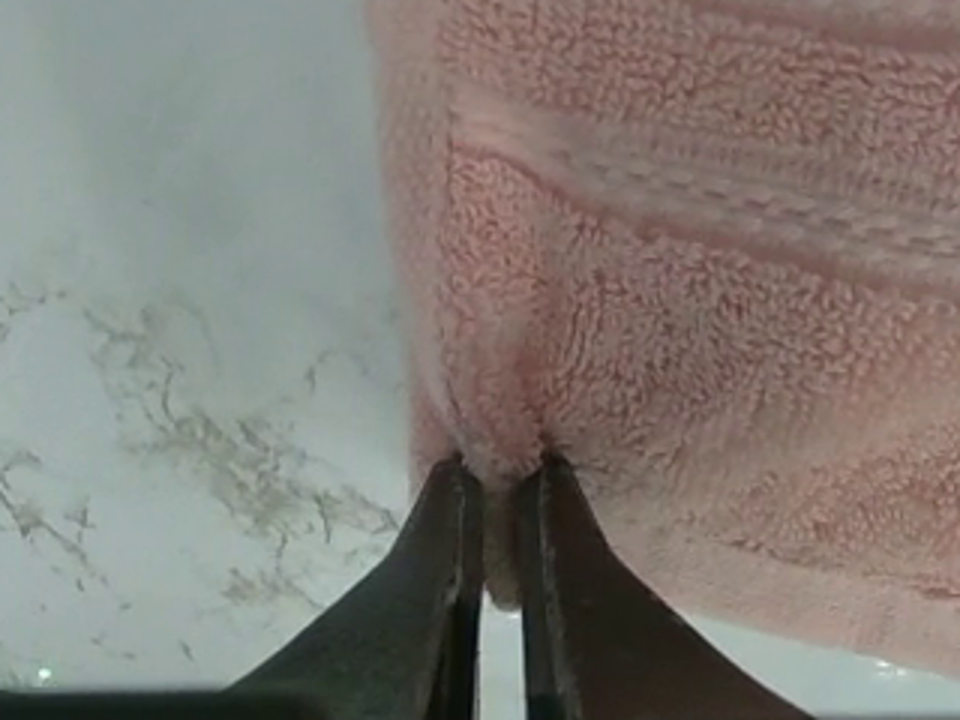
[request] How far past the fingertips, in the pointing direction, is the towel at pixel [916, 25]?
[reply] The fingertips would draw level with the towel at pixel [916, 25] after a forward move of 0.5 cm.
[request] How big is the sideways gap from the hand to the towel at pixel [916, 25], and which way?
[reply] The lateral shift required before the jaws line up with the towel at pixel [916, 25] is 3.6 cm right.
